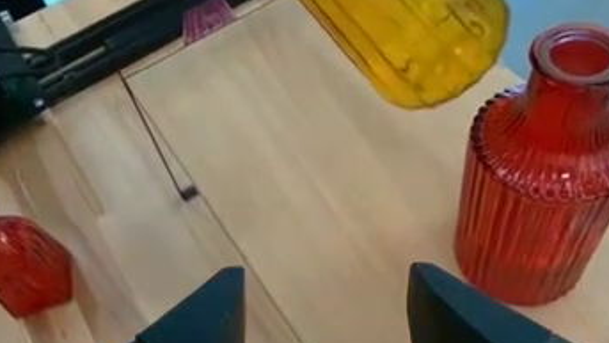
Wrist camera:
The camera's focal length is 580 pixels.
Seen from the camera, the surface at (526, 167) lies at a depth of 208 mm.
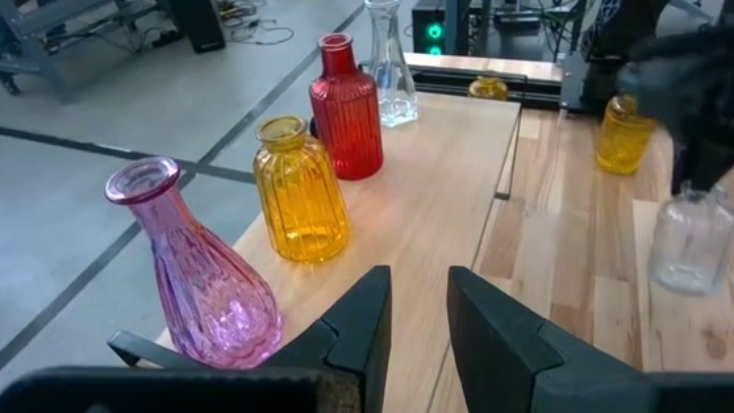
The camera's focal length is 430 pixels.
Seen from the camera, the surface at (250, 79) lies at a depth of 3051 mm.
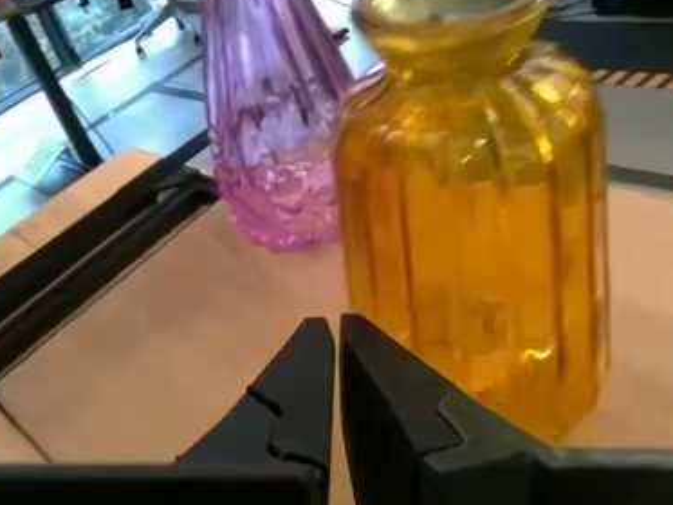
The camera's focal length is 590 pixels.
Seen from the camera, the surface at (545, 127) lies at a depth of 113 mm.
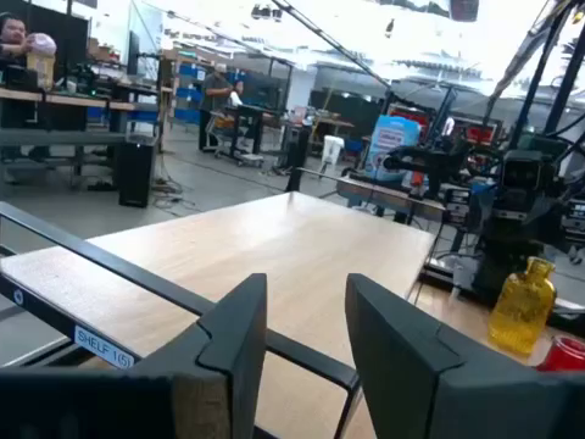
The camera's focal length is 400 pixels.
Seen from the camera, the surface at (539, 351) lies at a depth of 576 mm.
